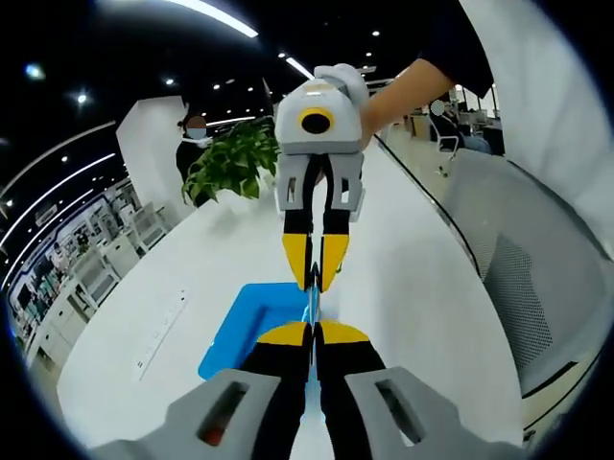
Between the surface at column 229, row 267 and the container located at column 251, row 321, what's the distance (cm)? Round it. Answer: 21 cm
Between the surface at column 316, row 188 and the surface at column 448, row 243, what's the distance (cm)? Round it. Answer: 55 cm
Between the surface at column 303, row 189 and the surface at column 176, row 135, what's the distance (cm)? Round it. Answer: 357 cm
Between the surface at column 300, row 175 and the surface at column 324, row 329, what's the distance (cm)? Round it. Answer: 14 cm
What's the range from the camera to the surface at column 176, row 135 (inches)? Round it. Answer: 99 in
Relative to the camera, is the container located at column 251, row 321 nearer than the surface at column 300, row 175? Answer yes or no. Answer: No
